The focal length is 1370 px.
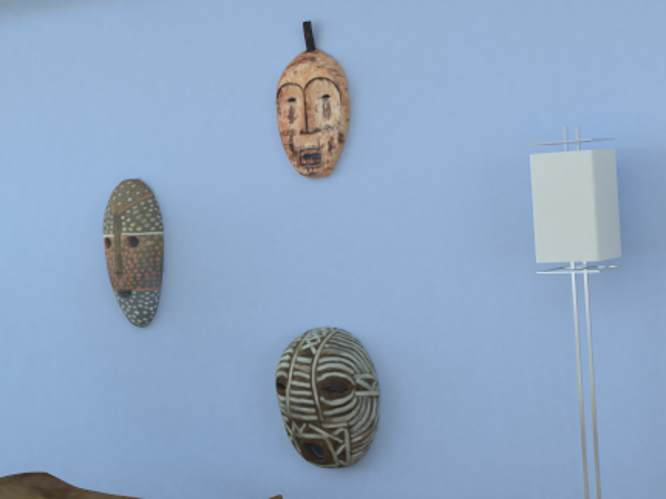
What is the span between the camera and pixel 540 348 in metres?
4.17

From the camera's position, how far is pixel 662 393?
399 cm

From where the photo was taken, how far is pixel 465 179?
13.9 feet

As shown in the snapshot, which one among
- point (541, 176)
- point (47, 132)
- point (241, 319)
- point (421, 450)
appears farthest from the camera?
point (47, 132)

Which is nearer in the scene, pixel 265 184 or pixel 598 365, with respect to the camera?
pixel 598 365

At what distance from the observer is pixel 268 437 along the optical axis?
4685 millimetres

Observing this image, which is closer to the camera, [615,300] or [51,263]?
[615,300]

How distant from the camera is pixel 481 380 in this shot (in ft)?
14.0

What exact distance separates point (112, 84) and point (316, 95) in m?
0.90

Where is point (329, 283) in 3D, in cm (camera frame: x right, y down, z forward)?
(-1, 11, 451)

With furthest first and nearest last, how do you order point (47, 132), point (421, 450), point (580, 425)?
point (47, 132)
point (421, 450)
point (580, 425)

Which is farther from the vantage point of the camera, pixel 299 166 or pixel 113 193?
pixel 113 193

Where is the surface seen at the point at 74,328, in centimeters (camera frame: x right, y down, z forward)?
(-97, 30, 510)

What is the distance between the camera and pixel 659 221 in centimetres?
396

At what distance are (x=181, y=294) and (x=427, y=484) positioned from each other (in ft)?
3.62

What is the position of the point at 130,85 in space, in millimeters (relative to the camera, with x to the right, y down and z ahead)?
(-727, -591, 4884)

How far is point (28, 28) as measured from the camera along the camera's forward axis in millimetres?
5116

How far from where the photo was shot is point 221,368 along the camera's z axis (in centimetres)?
476

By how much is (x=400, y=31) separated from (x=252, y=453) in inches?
59.7

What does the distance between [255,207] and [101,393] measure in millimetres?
995

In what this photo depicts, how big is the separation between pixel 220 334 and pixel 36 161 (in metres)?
1.05

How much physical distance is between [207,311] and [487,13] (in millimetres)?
1420

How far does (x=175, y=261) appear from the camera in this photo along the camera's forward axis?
483 cm
